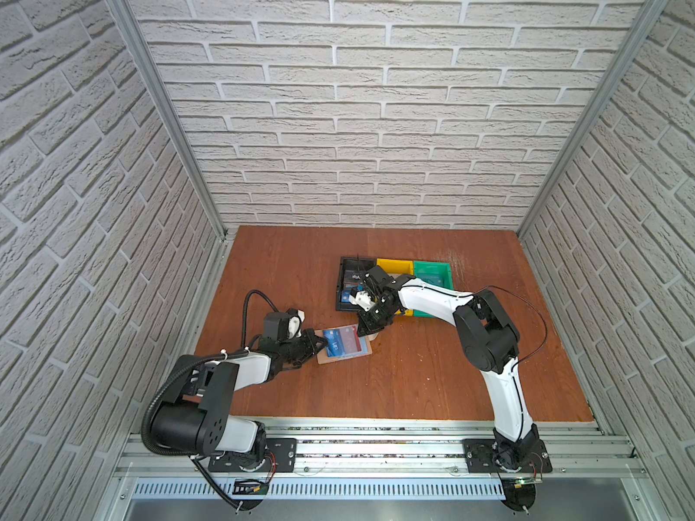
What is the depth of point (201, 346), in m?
0.935
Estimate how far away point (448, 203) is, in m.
1.192
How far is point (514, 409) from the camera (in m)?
0.621
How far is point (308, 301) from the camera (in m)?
1.038
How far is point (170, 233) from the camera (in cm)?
93.3
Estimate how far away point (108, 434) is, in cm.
70.5
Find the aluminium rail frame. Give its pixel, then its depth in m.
(472, 459), 0.750 m
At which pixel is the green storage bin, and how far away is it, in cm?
(437, 272), 118.6 cm
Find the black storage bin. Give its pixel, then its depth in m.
(351, 270), 1.096 m
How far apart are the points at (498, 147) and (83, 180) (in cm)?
109.5
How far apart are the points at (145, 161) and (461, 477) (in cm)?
111.1
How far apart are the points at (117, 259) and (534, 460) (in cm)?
108.0
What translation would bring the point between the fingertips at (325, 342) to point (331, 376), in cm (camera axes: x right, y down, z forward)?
1.9, 8.5, -3.5
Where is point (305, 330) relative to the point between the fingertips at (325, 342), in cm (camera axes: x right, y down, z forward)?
-4.5, -5.4, -8.9
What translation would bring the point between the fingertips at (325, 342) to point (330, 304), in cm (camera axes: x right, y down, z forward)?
0.3, -9.9, 11.0
